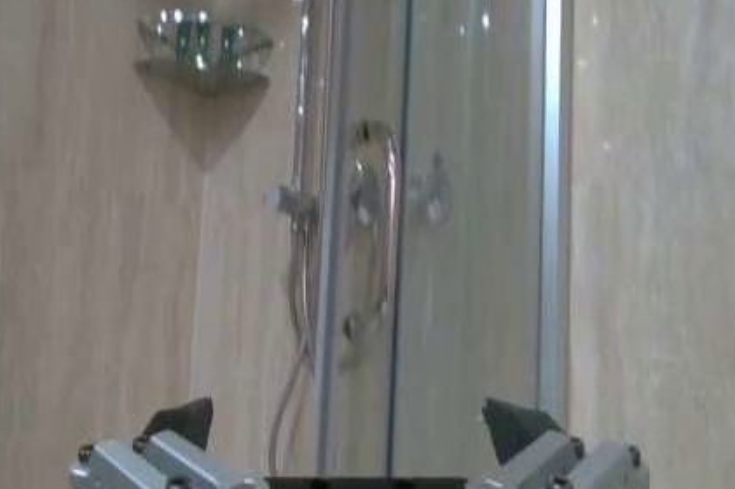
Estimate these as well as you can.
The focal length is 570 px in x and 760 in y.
Prompt: Which one is less deep in the scene, the shower door handle near column 370, row 220 or the corner shelf near column 205, row 49?
Response: the shower door handle

Prompt: Guess the length of the corner shelf near column 205, row 49. Answer in metres.
Response: about 0.295 m

